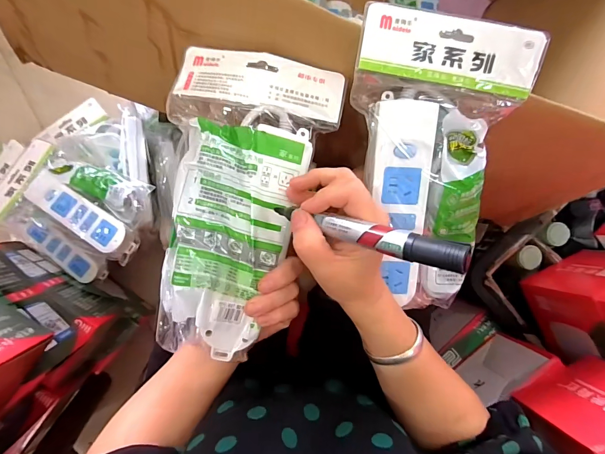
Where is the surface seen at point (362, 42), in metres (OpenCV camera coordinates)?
(0.050, -0.155, 0.292)

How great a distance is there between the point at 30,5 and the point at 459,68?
0.426 meters

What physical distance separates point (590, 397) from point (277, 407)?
374 millimetres

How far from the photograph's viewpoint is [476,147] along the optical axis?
0.318 metres

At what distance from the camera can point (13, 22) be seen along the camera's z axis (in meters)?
0.382

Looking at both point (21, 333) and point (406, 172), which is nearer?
point (406, 172)

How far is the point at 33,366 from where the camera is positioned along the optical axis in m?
0.424

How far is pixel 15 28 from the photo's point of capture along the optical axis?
38.9 cm

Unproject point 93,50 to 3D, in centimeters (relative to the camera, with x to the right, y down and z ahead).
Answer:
(-23.5, -19.8, 39.3)

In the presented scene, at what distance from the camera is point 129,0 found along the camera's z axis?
0.319m

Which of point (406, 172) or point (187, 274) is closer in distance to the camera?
point (187, 274)

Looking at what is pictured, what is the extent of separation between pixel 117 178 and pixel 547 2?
809 mm

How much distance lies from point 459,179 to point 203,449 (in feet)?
1.003

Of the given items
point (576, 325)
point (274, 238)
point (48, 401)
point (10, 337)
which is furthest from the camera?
point (48, 401)

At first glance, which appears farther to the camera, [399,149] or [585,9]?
[585,9]

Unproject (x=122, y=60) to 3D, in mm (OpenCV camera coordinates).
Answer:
(-204, -189, 397)

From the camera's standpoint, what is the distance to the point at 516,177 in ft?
1.451

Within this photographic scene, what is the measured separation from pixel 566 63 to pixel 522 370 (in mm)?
463

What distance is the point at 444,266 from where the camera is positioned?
0.207 metres

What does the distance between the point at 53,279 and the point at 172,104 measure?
452 mm

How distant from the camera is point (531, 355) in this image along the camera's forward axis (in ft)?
1.696

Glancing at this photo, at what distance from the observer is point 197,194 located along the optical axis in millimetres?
289

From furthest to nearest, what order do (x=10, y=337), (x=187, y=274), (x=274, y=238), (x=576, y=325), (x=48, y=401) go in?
(x=48, y=401) → (x=576, y=325) → (x=10, y=337) → (x=274, y=238) → (x=187, y=274)
